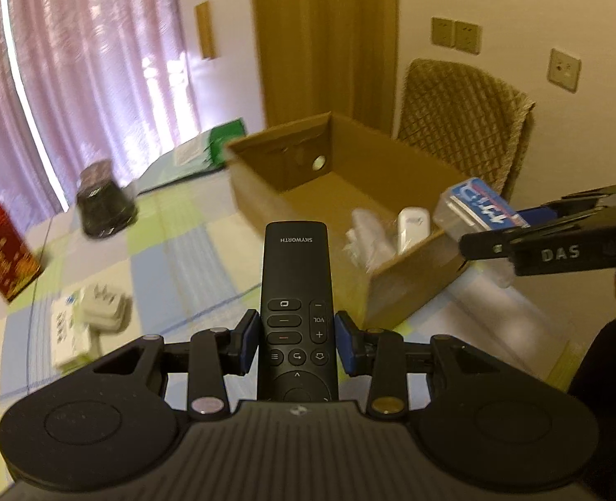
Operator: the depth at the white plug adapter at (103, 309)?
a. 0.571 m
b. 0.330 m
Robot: b.
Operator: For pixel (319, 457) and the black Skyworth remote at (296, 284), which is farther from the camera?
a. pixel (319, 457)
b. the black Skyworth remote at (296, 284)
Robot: b.
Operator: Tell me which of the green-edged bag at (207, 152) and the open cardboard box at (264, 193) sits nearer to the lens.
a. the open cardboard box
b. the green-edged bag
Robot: a.
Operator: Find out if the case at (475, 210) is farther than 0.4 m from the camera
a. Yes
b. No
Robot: b.
